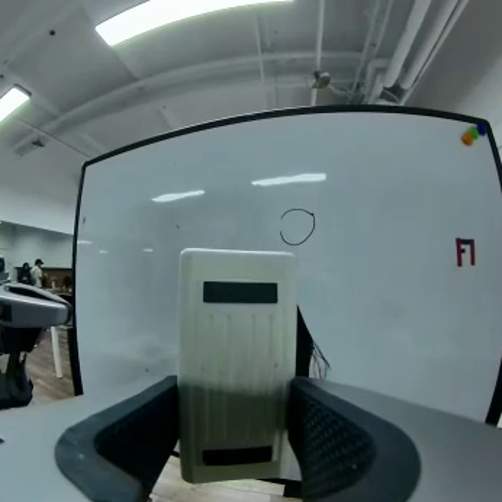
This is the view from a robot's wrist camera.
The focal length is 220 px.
checking depth order, the circle or the white eraser nearer the camera?
Answer: white eraser
Looking at the picture, what's the actual width of the circle? In inches, please.
Answer: 3
How far is the white eraser seen at (x=235, y=361) to the circle seen at (x=298, y=228)? In inches, please.
Answer: 16
